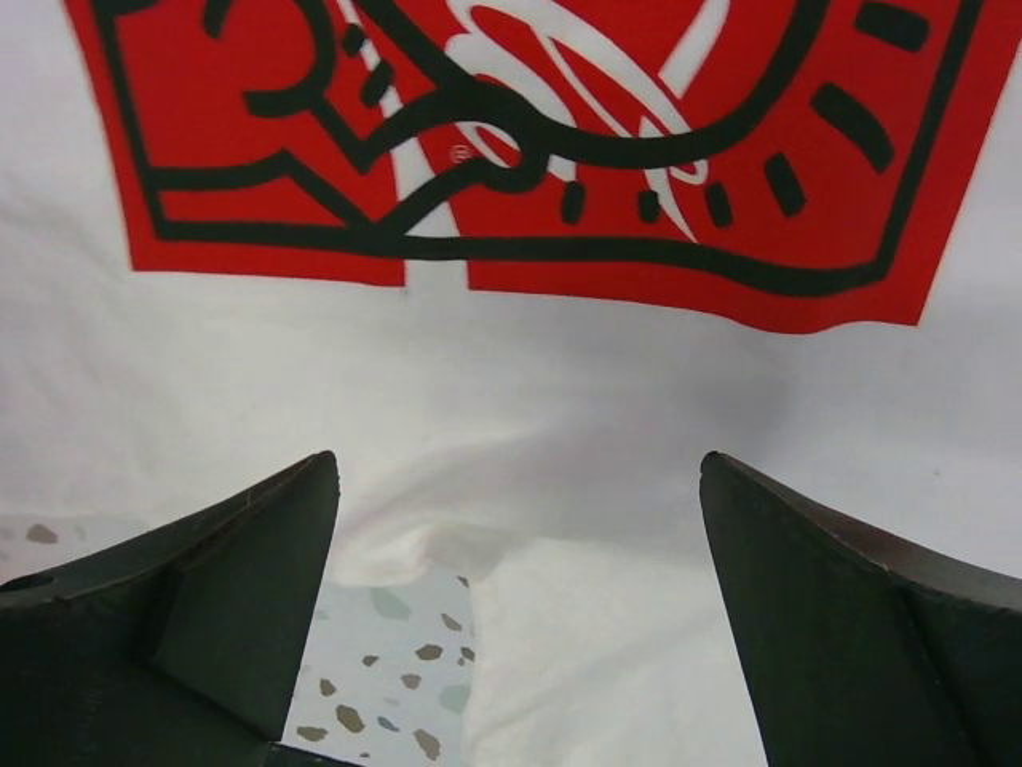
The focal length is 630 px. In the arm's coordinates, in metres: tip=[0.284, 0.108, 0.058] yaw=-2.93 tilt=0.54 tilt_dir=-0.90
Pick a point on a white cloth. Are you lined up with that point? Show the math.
White cloth: at (519, 440)
Spot straight below the gripper: (559, 393)
Gap right in the image ≈ -0.013 m
Gap up in the image ≈ -0.018 m
Image right, in the arm's axes = (cos(yaw), sin(yaw)) = (cos(-2.93), sin(-2.93)) = (-0.978, -0.210)
Image up, in the arm's axes = (-sin(yaw), cos(yaw)) = (0.210, -0.978)
Move = gap right × image right + gap up × image up = -0.013 × (-0.978, -0.210) + (-0.018) × (0.210, -0.978) = (0.009, 0.020) m
Goal = tip + move = (0.284, 0.108) + (0.009, 0.020) = (0.293, 0.128) m
Distance to move = √(0.009² + 0.020²) = 0.022 m
Lined up (within 0.02 m)? 0.022 ≥ 0.02, so no
